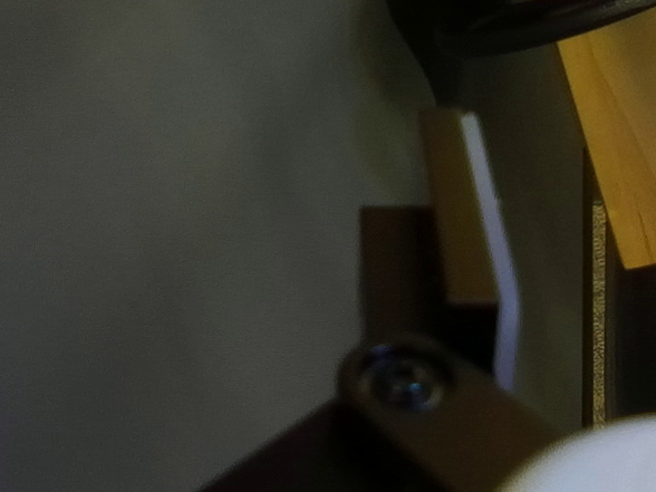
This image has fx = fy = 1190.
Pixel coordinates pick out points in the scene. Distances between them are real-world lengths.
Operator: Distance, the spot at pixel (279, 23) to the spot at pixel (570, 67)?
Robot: 0.141 m
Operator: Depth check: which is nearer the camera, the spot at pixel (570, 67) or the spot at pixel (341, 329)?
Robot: the spot at pixel (341, 329)
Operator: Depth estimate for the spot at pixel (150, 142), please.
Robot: 0.366 m
